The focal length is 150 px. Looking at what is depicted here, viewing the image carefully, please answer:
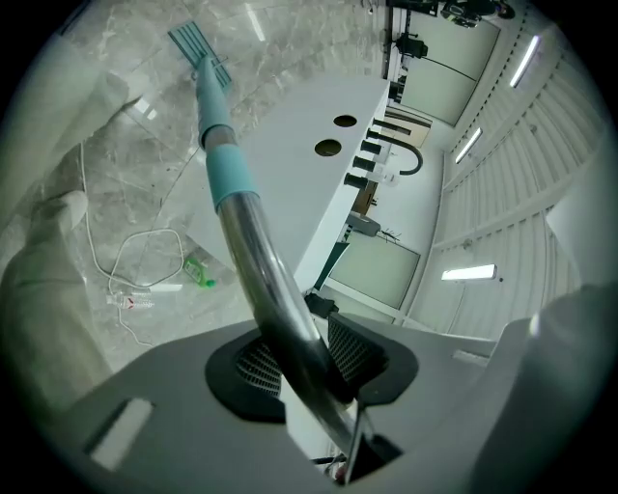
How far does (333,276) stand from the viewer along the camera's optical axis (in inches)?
143.63

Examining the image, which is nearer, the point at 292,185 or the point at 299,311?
the point at 299,311

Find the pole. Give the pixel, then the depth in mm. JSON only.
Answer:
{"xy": [261, 280], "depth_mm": 85}

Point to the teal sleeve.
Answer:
[227,170]

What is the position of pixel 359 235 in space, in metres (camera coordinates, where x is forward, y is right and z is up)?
(3.677, 1.331, 0.255)

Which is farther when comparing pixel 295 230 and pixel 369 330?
pixel 295 230

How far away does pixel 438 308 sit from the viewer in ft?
7.775

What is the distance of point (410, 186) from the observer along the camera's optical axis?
3619mm

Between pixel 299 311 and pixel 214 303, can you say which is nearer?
pixel 299 311

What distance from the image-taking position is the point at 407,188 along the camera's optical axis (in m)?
3.630

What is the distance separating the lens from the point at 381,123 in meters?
0.537

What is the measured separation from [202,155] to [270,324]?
726mm

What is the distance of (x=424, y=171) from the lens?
11.851 feet

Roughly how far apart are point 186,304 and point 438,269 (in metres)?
4.423

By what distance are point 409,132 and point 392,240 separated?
3.520 metres

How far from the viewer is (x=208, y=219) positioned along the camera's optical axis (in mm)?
543

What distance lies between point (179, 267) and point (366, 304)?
12.372 feet

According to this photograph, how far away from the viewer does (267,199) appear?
50.9cm

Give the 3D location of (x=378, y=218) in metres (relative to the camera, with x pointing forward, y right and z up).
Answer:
(3.655, 1.858, 0.729)
